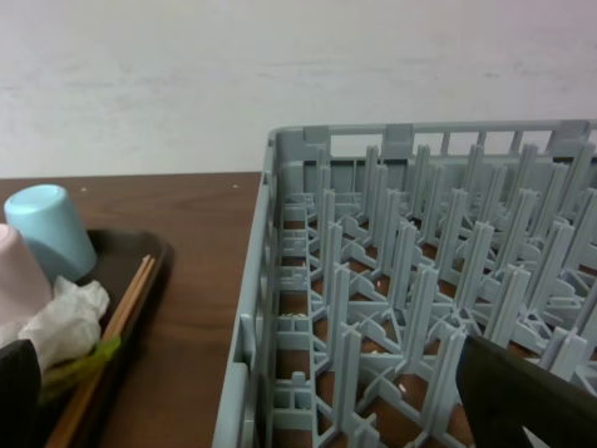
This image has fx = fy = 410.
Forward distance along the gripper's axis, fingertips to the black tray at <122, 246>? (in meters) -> 0.328
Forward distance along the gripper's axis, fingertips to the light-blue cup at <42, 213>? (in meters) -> 0.263
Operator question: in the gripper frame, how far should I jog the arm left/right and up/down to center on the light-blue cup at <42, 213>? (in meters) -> left by 0.190, down by 0.072
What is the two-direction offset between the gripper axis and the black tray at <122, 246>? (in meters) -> left by 0.145, down by 0.139
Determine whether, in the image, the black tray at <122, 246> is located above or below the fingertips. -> above
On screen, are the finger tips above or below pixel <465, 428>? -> above
